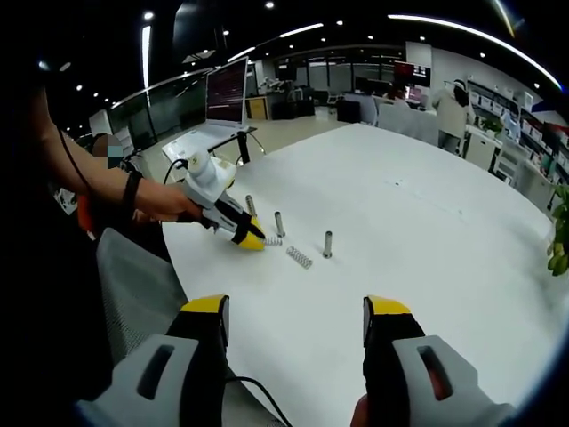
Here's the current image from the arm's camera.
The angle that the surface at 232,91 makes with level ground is 77°.
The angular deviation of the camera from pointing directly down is 51°.
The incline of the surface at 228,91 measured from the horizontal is 77°.
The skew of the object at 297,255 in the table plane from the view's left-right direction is 51°.
